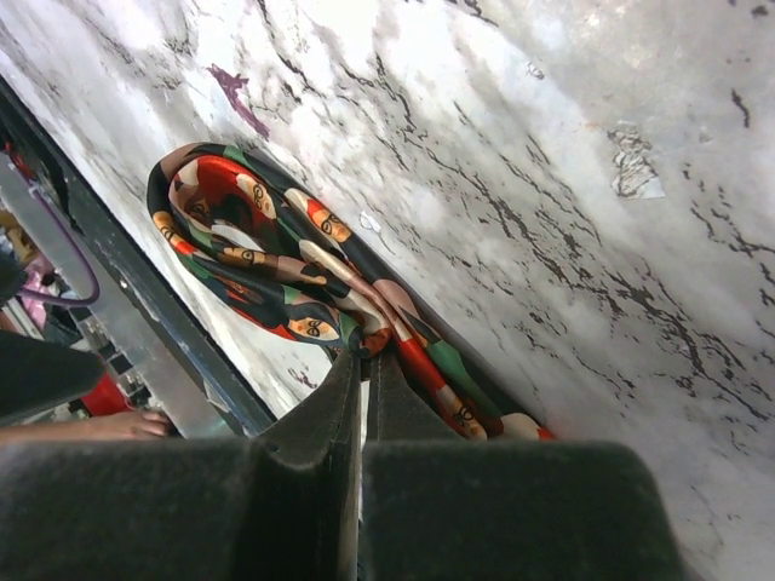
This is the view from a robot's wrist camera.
Is the cloth located at [297, 275] on the gripper's right or left side?

left

How far past the fingertips, in the pointing direction, is the cloth located at [297, 275], in centimetres?

1.2 centimeters

